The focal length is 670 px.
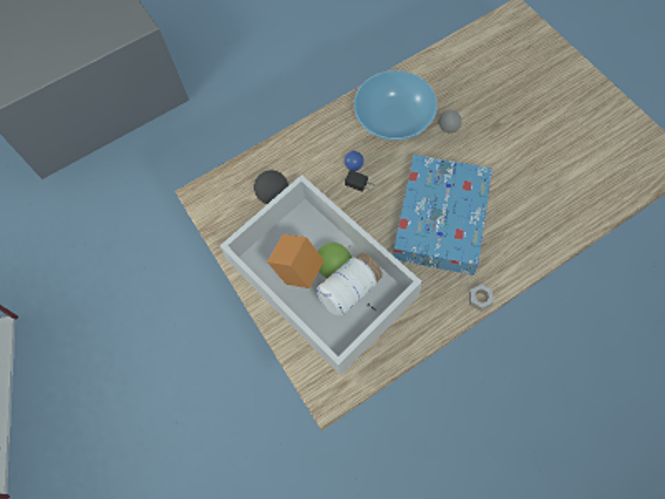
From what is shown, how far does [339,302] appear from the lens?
3.672 feet

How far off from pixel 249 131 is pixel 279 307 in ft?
4.767

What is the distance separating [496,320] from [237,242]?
1194 millimetres

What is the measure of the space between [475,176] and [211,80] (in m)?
1.629

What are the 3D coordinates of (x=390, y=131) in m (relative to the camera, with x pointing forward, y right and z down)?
(1.352, 0.118, -0.240)

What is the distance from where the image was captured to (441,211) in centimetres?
122.2

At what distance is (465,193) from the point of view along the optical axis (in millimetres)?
1234

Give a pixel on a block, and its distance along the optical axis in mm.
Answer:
(296, 261), 1120 mm

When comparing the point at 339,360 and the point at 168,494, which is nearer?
the point at 339,360

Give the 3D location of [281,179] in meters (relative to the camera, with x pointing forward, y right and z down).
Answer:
(1.261, -0.097, -0.132)

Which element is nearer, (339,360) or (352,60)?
(339,360)

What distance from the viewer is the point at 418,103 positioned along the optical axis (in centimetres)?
136.2

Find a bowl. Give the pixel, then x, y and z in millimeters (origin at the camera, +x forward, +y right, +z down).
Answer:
(395, 105), at (1377, 131, -300)

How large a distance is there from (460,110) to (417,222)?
304mm

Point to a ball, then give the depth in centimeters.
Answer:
[269,184], 125.1 centimeters

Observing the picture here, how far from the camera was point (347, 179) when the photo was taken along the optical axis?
129.3 cm

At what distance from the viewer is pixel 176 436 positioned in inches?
82.01

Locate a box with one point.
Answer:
[443,214]

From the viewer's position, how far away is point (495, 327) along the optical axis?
215.5 centimetres

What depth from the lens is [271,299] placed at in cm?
117.0

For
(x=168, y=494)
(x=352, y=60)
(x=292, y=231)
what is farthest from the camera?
(x=352, y=60)
